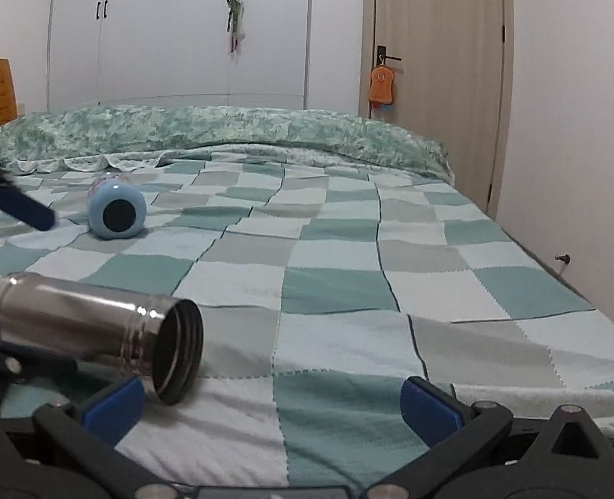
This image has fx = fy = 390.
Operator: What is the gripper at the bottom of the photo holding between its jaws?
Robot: Nothing
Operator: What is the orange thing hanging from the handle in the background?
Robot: A small orange bag
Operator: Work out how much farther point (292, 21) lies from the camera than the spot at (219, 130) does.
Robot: It's 35.7in farther away.
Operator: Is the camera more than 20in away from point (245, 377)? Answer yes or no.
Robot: No
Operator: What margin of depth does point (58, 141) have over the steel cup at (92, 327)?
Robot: Point (58, 141) sits 36.1in further back.
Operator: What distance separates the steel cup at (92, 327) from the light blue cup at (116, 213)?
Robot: ~13.1in
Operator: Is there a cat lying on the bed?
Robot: No, there is no cat on the bed.
